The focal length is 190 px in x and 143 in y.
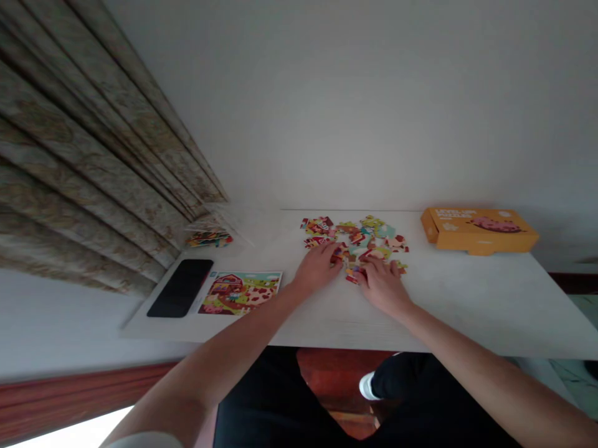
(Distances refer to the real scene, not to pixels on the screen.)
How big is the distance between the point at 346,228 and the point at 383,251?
134mm

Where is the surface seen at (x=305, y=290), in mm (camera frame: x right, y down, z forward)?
(14, 169, 372)

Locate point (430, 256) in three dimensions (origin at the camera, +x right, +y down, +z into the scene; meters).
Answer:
(0.330, 0.107, 0.444)

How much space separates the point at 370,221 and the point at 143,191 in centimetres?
53.8

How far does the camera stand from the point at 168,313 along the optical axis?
446mm

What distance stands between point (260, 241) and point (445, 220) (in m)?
0.489

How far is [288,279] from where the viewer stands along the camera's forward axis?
1.532 ft

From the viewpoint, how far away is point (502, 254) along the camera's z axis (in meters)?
0.415

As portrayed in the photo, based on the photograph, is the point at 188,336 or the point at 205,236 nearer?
the point at 188,336

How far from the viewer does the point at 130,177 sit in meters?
0.400

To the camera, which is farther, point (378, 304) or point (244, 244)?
point (244, 244)

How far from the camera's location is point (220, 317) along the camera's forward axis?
0.422 metres

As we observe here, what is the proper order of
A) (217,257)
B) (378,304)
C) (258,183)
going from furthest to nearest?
(258,183) > (217,257) > (378,304)

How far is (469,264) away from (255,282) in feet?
1.671

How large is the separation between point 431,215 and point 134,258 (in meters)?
0.679

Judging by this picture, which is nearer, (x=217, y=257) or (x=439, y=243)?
(x=439, y=243)

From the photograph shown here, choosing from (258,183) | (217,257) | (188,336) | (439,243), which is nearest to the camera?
(188,336)

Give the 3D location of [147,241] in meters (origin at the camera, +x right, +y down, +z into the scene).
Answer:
(-0.297, 0.047, 0.433)

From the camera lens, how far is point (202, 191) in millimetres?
609

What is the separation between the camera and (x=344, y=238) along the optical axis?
1.714 ft

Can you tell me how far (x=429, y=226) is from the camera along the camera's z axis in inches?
18.84

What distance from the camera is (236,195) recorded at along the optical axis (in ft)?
2.076

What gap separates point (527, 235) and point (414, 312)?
388mm
